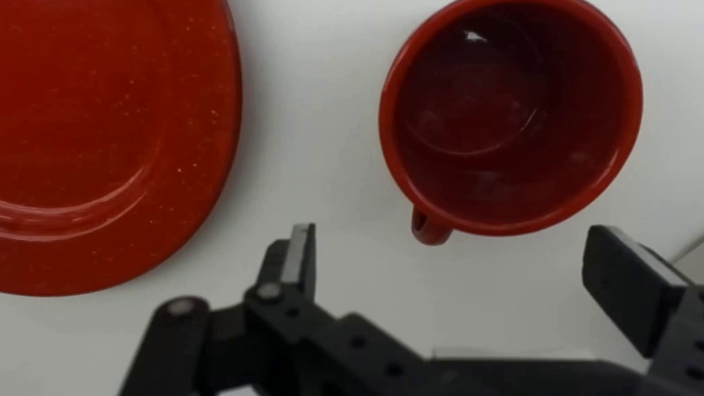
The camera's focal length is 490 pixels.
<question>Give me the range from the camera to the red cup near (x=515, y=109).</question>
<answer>0.252 m</answer>
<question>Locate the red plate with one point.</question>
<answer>(x=94, y=82)</answer>
